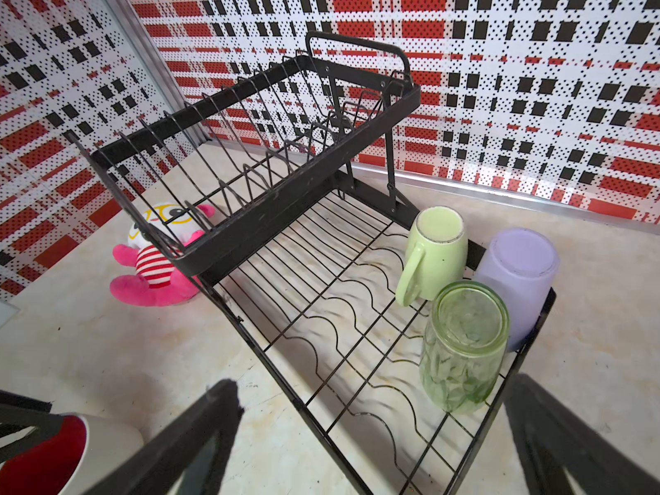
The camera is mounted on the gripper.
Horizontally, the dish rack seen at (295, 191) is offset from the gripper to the left.
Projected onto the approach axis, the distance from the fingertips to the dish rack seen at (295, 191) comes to 15 centimeters.
